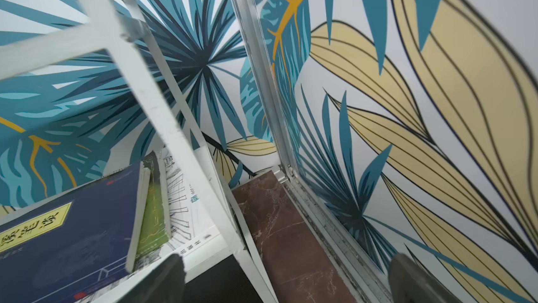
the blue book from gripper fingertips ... 22.8 cm.
